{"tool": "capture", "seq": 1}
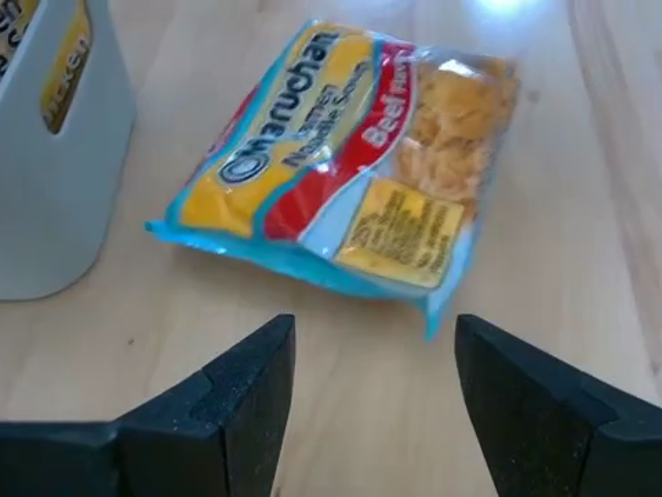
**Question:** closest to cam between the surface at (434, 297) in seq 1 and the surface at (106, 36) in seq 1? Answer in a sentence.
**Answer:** The nearer to the camera, of the surface at (434, 297) in seq 1 and the surface at (106, 36) in seq 1, is the surface at (434, 297) in seq 1.

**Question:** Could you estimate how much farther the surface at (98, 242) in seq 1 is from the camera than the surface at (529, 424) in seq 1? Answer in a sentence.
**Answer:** Relative to the camera, the surface at (98, 242) in seq 1 is deeper than the surface at (529, 424) in seq 1 by 11.4 centimeters.

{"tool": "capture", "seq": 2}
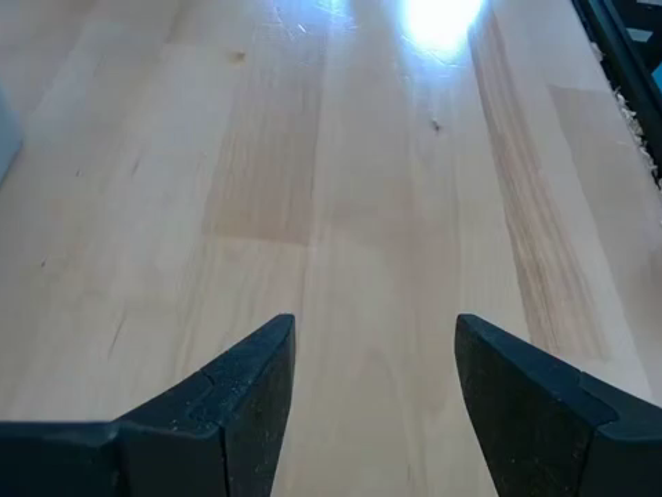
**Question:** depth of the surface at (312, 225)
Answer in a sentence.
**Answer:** From where the picture was taken, the surface at (312, 225) is about 20.2 centimeters away.

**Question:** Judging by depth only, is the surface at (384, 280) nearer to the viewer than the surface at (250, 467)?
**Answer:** no

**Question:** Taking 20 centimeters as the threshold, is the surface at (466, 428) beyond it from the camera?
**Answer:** no

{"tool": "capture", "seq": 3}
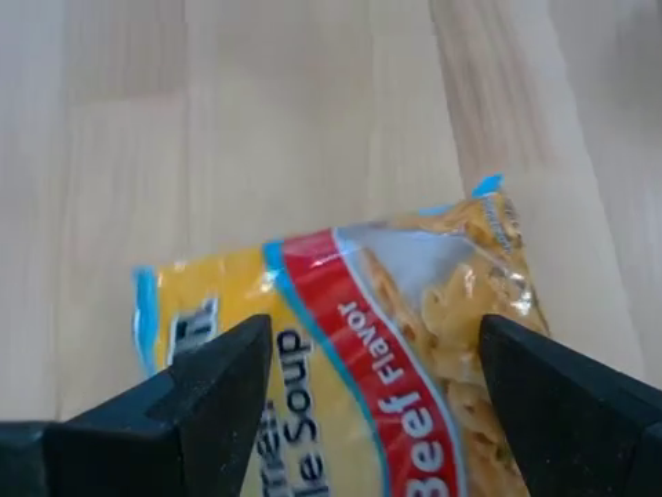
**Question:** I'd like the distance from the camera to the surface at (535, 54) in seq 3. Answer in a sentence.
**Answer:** The surface at (535, 54) in seq 3 appears at a camera distance of 16.9 centimeters.

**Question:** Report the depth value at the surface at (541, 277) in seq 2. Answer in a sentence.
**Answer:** Along the camera's viewing axis, the surface at (541, 277) in seq 2 is 20.1 centimeters out.

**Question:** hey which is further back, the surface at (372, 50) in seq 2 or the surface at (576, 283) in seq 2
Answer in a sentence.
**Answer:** Seen from the camera, of the surface at (372, 50) in seq 2 and the surface at (576, 283) in seq 2 the further one is the surface at (372, 50) in seq 2.

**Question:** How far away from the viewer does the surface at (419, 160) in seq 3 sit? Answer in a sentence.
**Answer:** The z-distance from the camera to the surface at (419, 160) in seq 3 is 15.7 centimeters.

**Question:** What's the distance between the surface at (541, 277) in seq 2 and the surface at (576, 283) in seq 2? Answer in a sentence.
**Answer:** Taking depth into account, the surface at (541, 277) in seq 2 and the surface at (576, 283) in seq 2 are 1.7 centimeters apart.

